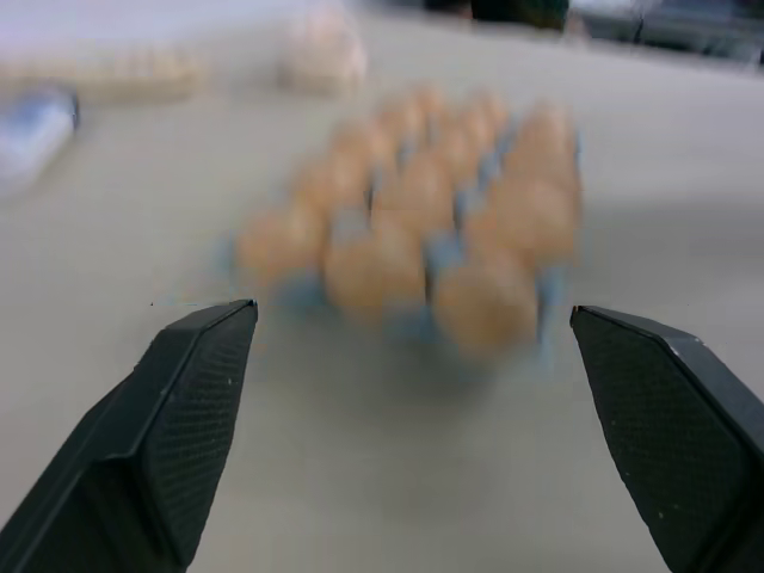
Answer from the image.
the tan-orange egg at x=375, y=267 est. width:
0.04 meters.
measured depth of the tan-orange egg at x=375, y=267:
0.18 meters.
